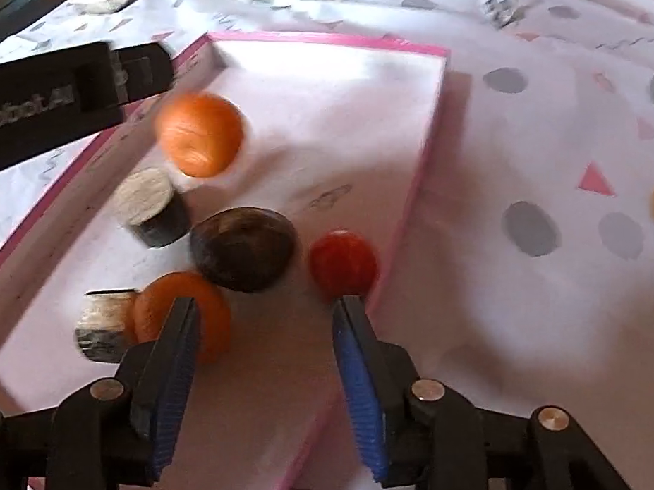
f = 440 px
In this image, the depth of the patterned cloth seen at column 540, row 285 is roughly 16 centimeters.
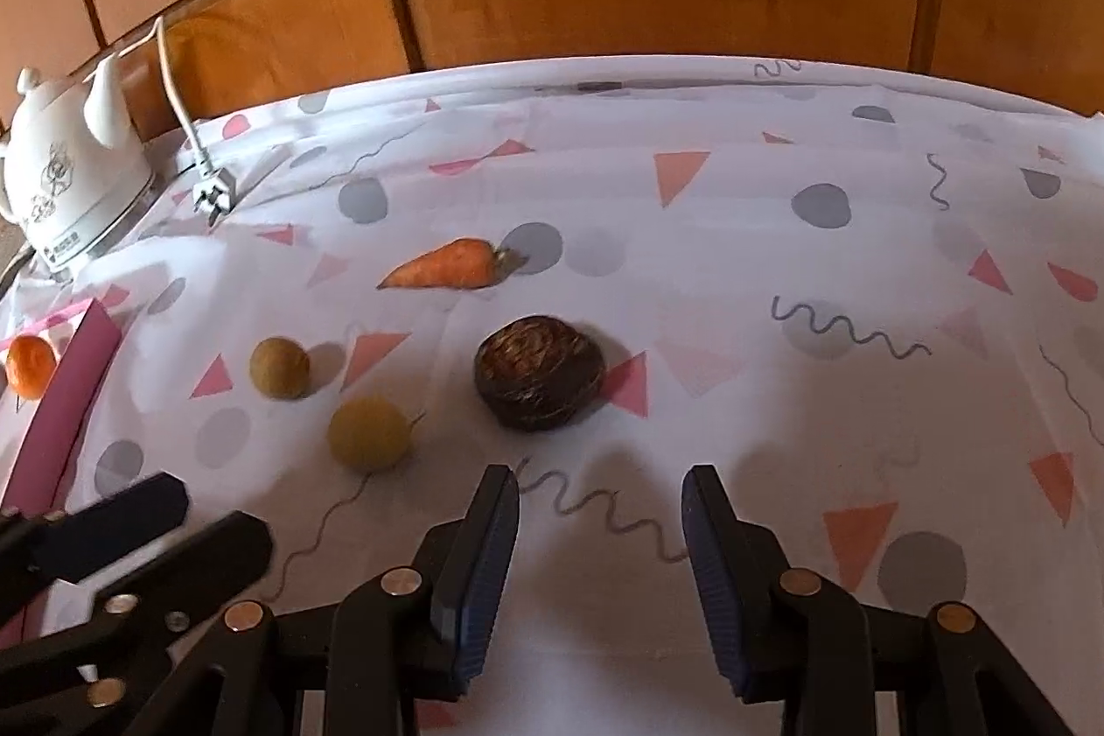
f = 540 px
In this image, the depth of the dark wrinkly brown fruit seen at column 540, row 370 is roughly 17 centimeters.
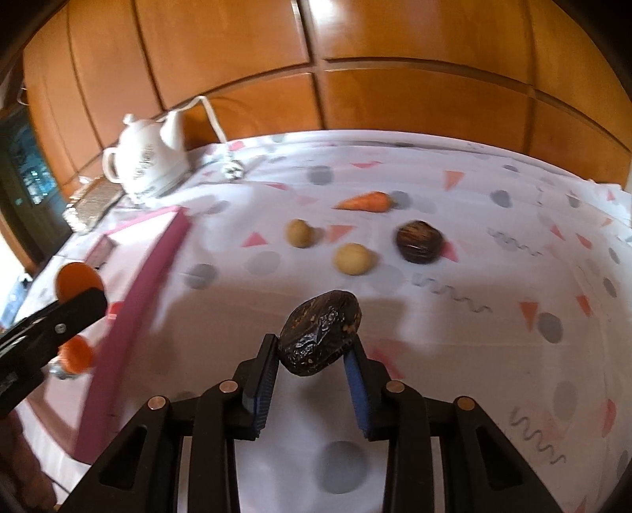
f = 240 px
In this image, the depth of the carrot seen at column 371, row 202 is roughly 23 centimeters.
